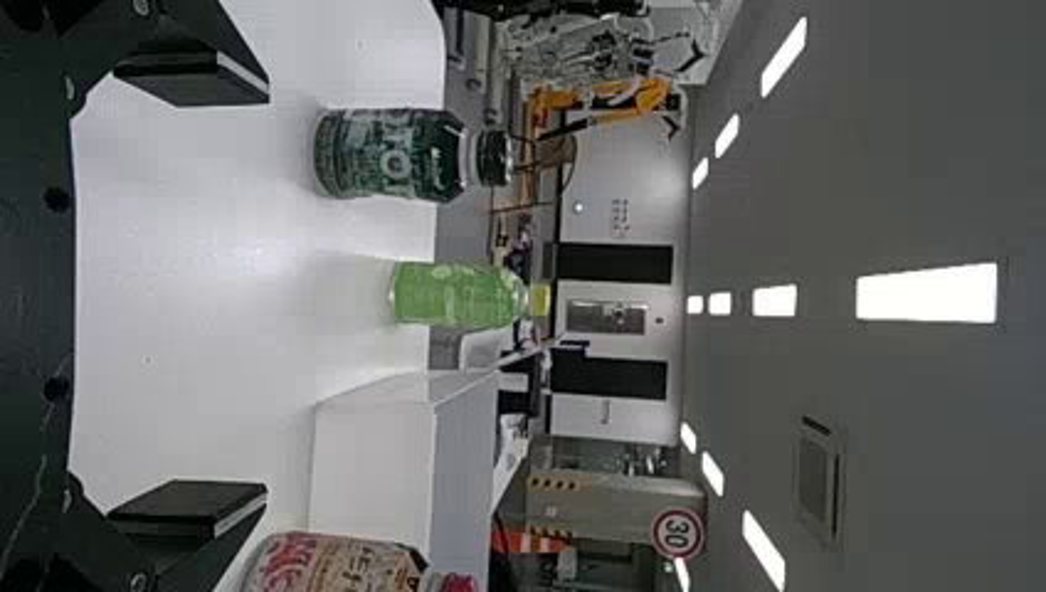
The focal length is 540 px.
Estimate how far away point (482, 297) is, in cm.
50.4
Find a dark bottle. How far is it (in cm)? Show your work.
Location: (405, 154)
Endpoints: (314, 155), (509, 155)
Size in the image = 509 - 314 = 195 px
Physical size ≈ 13.2 cm
Depth = focal length × physical size / size in the image = 540 × 13.2 / 195 = 36.6 cm
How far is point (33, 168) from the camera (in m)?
0.082
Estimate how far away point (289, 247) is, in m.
0.344
